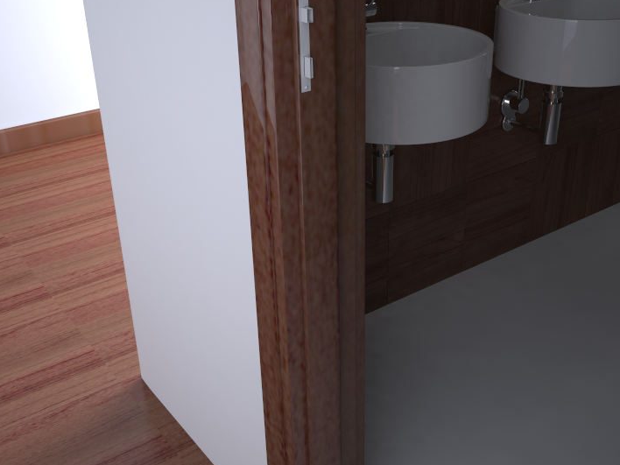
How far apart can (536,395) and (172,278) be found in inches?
38.4

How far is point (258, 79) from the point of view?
1.02m

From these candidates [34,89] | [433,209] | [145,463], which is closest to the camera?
[145,463]

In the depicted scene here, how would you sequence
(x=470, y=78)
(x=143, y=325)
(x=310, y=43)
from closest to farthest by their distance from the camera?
(x=310, y=43) < (x=470, y=78) < (x=143, y=325)

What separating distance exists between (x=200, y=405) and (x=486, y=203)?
118 centimetres

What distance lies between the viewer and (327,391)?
1262 mm

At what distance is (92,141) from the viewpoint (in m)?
3.68

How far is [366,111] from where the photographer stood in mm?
1605

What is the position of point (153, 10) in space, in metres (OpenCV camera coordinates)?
(-0.27, -0.39, 1.34)

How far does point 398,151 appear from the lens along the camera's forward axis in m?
2.15

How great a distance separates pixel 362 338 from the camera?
51.7 inches

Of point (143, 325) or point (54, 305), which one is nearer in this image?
point (143, 325)

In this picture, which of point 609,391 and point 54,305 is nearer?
point 609,391

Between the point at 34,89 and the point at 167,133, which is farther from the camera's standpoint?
the point at 34,89

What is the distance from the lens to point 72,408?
77.7 inches

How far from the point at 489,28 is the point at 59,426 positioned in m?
1.56

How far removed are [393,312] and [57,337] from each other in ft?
3.23

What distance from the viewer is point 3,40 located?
341 cm

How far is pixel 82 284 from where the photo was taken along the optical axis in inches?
99.0

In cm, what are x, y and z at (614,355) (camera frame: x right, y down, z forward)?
(83, 33, 211)

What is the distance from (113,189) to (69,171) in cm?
167

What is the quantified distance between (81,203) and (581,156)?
1.89m

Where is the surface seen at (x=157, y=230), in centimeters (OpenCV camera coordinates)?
(-32, 0, 165)
